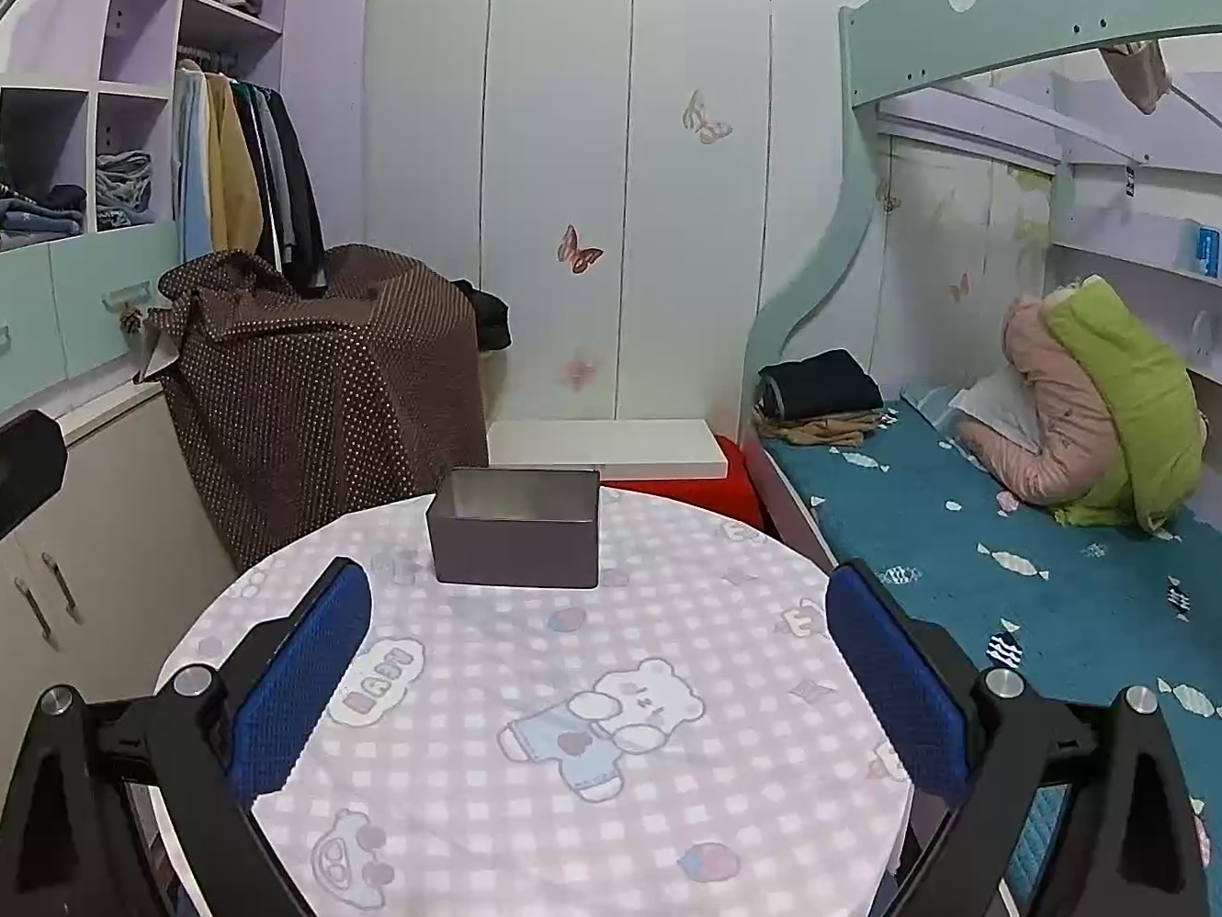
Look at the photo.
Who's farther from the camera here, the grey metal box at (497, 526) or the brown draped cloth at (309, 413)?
The brown draped cloth
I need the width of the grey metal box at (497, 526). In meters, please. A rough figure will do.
Approx. 0.14 meters
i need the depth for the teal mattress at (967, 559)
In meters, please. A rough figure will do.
Approx. 0.90 meters
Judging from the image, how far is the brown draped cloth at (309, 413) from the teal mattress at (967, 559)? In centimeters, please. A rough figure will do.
Approx. 123 centimeters
